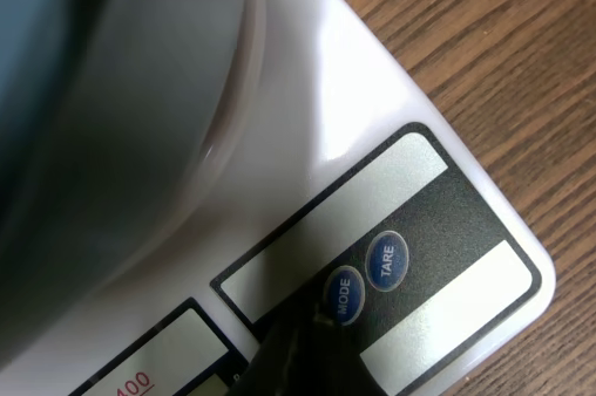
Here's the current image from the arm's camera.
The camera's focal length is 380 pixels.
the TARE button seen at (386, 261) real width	1.1 centimeters
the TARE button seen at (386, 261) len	1.6 centimeters
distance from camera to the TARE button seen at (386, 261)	9.8 centimeters
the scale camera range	9.8 centimeters
